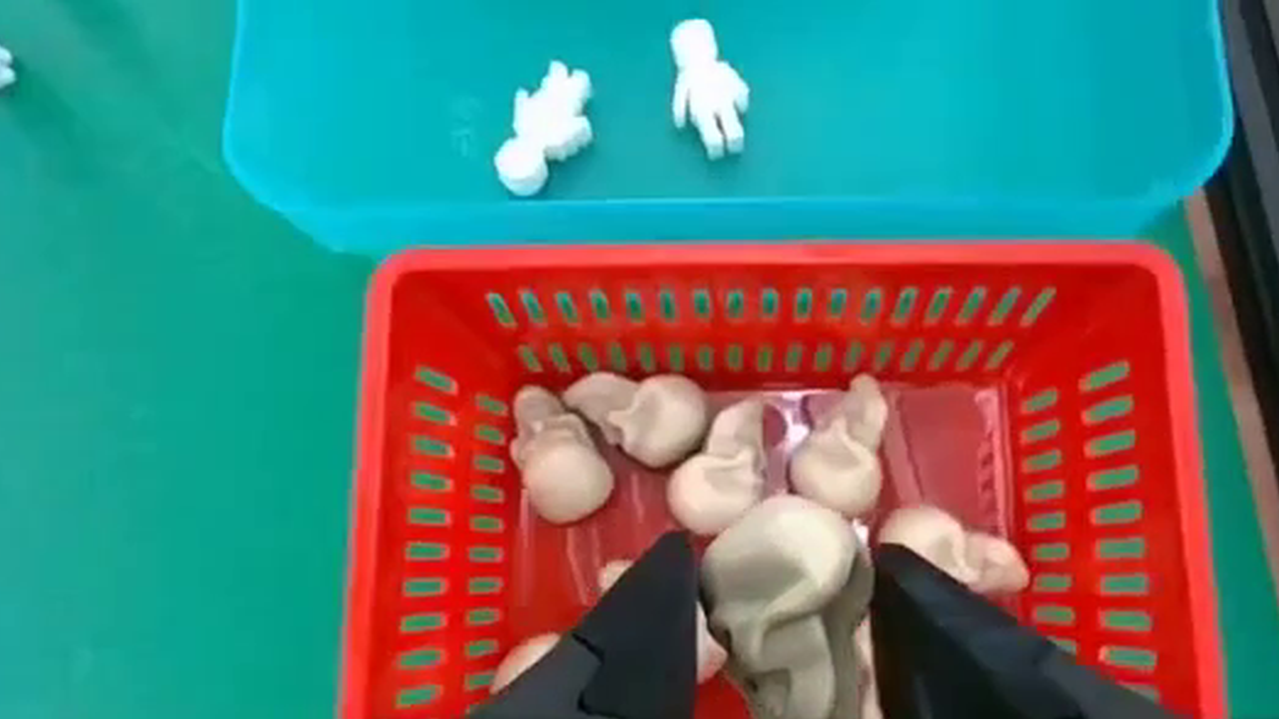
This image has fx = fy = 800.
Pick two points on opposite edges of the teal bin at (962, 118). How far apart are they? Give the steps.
True size ≈ 18.3 cm
Edge pixels: (223, 127), (1228, 127)
Size in the image = 1228 − 223 = 1005 px
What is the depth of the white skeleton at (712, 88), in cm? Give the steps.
True size ≈ 1.9 cm
Edge pixels: (675, 90), (746, 87)
Size in the image = √((746 − 675)² + (90 − 87)²) = 71 px
Depth = focal length × true size ÷ size in the image = 800 × 1.9 ÷ 71 = 21.4 cm
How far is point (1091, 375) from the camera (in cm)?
16.3
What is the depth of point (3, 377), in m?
0.210
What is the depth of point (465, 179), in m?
0.211
